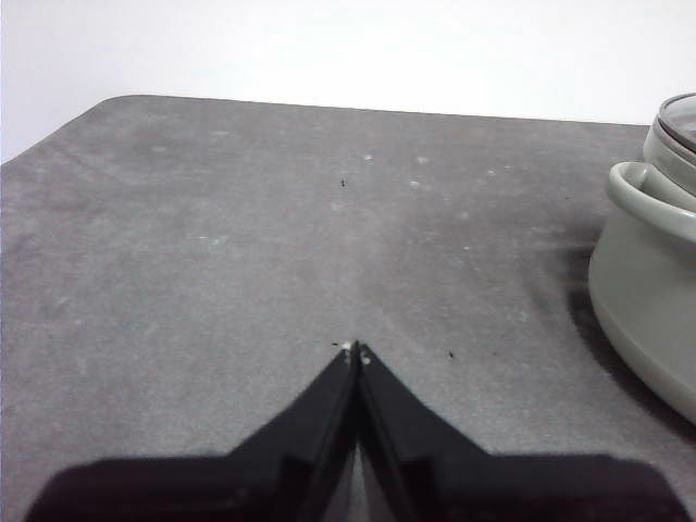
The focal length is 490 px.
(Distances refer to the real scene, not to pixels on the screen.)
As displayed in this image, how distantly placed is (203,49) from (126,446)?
1.940 feet

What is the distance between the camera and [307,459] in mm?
74

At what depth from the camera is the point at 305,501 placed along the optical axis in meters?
0.069

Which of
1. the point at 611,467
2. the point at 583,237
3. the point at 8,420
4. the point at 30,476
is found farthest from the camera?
the point at 583,237

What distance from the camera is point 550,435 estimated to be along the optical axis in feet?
0.844

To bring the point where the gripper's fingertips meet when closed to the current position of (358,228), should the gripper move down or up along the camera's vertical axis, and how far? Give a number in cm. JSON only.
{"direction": "up", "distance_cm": 5.5}

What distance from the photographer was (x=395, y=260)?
0.386 meters

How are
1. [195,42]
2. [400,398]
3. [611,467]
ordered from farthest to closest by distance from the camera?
1. [195,42]
2. [400,398]
3. [611,467]

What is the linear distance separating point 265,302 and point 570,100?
60.9cm

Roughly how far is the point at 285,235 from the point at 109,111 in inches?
15.50

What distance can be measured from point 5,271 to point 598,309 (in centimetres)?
39.2

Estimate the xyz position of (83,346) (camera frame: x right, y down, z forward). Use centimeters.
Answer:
(-15.8, 4.9, 28.7)

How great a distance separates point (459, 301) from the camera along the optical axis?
348 millimetres

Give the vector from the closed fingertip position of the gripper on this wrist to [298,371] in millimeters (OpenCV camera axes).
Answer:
(-33, 36, 149)

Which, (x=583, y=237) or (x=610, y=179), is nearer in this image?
(x=610, y=179)

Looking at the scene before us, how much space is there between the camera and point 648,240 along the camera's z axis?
0.246m

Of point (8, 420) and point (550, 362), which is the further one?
point (550, 362)

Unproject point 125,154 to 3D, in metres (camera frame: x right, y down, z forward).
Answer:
(-0.242, -0.112, 0.521)

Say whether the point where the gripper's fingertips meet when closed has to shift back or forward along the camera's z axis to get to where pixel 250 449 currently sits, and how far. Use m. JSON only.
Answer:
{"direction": "back", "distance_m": 0.053}

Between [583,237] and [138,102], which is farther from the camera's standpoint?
[138,102]

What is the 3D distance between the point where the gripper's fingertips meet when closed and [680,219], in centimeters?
16.4

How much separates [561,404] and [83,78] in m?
0.730

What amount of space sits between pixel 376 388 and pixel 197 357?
0.208 m

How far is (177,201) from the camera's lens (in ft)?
1.455

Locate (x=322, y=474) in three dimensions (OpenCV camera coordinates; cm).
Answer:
(-0.6, 3.5, 8.1)

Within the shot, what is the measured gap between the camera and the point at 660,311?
249mm

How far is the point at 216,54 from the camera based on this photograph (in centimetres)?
68.3
